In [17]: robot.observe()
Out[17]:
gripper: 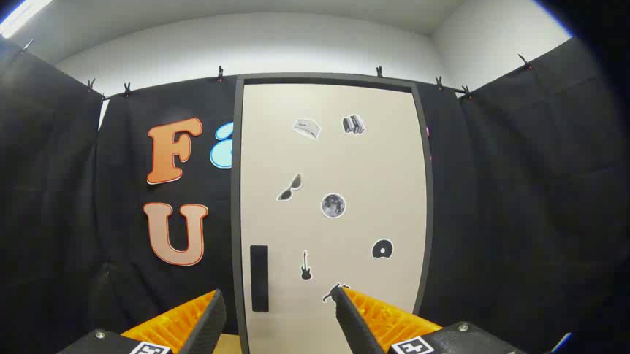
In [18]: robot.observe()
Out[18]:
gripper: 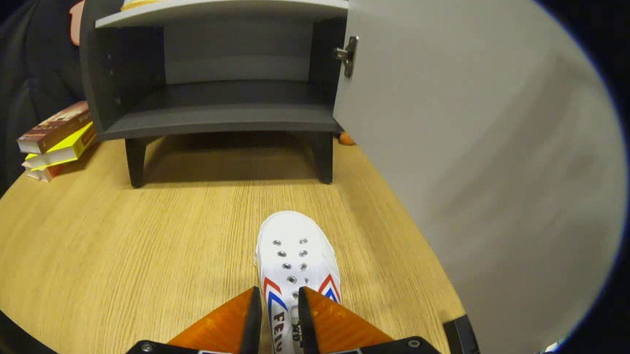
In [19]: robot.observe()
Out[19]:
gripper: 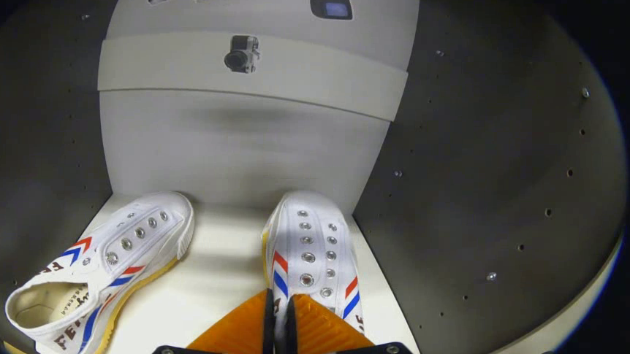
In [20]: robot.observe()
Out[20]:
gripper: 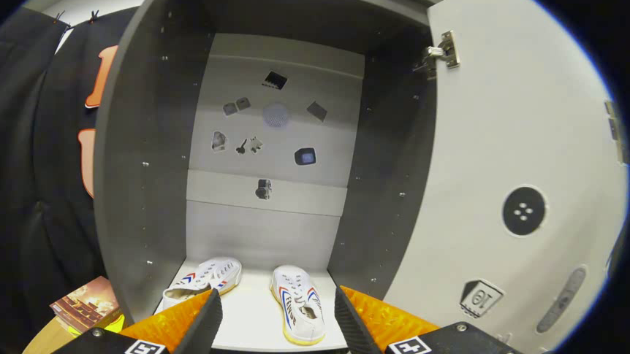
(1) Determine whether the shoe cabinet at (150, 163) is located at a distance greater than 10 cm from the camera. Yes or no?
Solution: Yes.
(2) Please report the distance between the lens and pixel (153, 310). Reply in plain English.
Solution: Pixel (153, 310) sits 25.3 cm from the camera.
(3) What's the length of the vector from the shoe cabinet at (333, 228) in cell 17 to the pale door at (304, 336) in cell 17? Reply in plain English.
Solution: The pale door at (304, 336) in cell 17 lies at a distance from the shoe cabinet at (333, 228) in cell 17 of about 25.4 cm.
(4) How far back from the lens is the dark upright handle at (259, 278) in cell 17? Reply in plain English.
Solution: The camera is separated from the dark upright handle at (259, 278) in cell 17 by 35.7 cm.
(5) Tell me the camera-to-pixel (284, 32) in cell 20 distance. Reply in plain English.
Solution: Along the camera's viewing axis, pixel (284, 32) in cell 20 is 43.0 cm out.
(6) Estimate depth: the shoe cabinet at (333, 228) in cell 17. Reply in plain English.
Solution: The z-distance from the camera to the shoe cabinet at (333, 228) in cell 17 is 40.0 cm.
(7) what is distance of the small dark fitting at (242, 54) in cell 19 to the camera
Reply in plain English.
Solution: Looking through the camera, the small dark fitting at (242, 54) in cell 19 is about 20.1 cm away.
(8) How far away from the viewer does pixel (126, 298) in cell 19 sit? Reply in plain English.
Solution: Measured from the camera, pixel (126, 298) in cell 19 is 11.8 cm away.
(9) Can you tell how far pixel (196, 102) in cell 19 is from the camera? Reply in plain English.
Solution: Measured from the camera, pixel (196, 102) in cell 19 is 21.4 cm away.
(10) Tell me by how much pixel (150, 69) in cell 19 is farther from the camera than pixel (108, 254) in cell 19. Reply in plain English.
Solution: Subtracting the depth of pixel (108, 254) in cell 19 from that of pixel (150, 69) in cell 19 gives 6.5 cm.
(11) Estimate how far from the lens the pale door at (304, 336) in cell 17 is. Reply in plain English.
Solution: The camera is separated from the pale door at (304, 336) in cell 17 by 36.4 cm.
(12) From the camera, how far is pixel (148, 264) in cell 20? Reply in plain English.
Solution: The z-distance from the camera to pixel (148, 264) in cell 20 is 26.2 cm.
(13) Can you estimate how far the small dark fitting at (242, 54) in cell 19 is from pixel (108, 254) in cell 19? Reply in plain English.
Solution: A string stretched from pixel (108, 254) in cell 19 to the small dark fitting at (242, 54) in cell 19 would measure 23.4 cm.
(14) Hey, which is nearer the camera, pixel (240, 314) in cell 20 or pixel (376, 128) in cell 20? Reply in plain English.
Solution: Between pixel (240, 314) in cell 20 and pixel (376, 128) in cell 20, the one closer to the camera is pixel (240, 314) in cell 20.
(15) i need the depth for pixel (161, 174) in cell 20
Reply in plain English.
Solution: The distance from the camera to pixel (161, 174) in cell 20 is 30.7 cm.
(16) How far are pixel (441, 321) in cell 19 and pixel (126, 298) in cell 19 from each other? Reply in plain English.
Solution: As the crow flies, pixel (441, 321) in cell 19 to pixel (126, 298) in cell 19 is 25.7 cm.
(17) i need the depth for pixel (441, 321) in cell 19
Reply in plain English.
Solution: From where the picture was taken, pixel (441, 321) in cell 19 is about 14.4 cm away.
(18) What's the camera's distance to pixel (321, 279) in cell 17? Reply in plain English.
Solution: From the lens, pixel (321, 279) in cell 17 is about 38.4 cm away.
